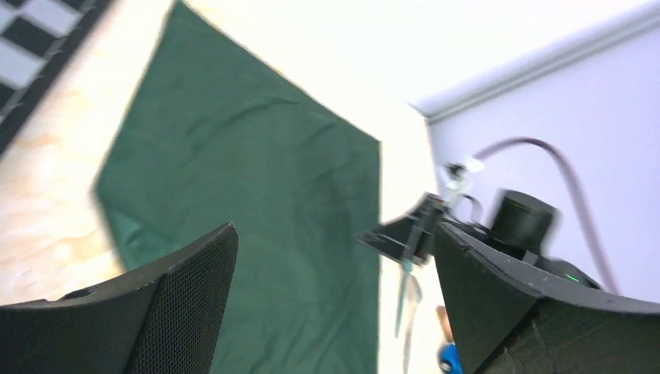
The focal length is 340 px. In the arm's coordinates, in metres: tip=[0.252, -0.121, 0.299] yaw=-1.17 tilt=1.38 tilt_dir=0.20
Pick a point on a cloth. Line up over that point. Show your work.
Cloth: at (232, 152)
Spot straight below the gripper: (131, 290)
Offset right in the image ≈ 0.085 m
Offset up in the image ≈ 0.195 m
Image right, in the arm's axes = (cos(yaw), sin(yaw)) = (cos(-1.17), sin(-1.17)) = (0.390, -0.921)
Image up, in the arm's axes = (-sin(yaw), cos(yaw)) = (0.921, 0.390)
Move = offset right · image right + offset up · image up = 0.085 · (0.390, -0.921) + 0.195 · (0.921, 0.390) = (0.213, -0.002) m
New position = tip + move = (0.252, -0.121) + (0.213, -0.002) = (0.465, -0.123) m
Length of the move = √(0.213² + (-0.002)²) = 0.213 m
Already lined up (within 0.02 m)? 0.213 ≥ 0.02, so no
